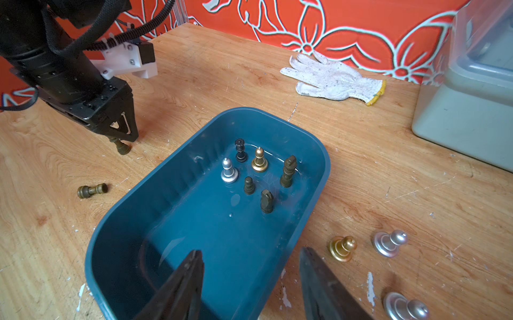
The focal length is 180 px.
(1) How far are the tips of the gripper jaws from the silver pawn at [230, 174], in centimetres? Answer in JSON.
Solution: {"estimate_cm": 17.0}
